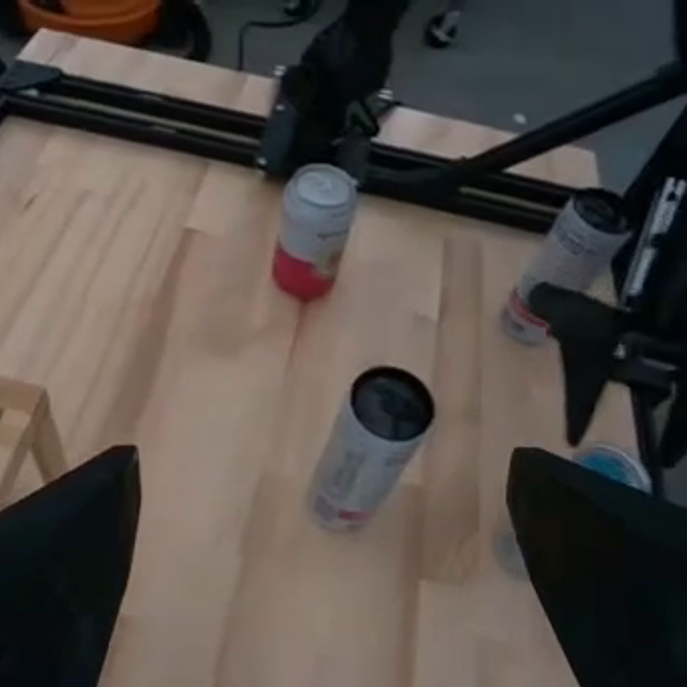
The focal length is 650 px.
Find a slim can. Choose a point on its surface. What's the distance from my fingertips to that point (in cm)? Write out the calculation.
Where the fingertips would meet: at (336, 482), depth ~ 11.0 cm
Slim can: at (587, 234), depth ~ 54.6 cm
Ahead = object depth - fingertip depth = 54.6 - 11.0 = 43.6 cm
Right of the fingertips ~ 25.2 cm
Down from the fingertips ~ -13.2 cm
Straight-line distance = sqrt(ahead**2 + right**2 + down**2) = sqrt(43.6**2 + 25.2**2 + (-13.2)**2) = 52.1 cm
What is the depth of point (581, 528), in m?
0.085
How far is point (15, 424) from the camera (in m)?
0.361
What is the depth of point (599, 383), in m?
0.420
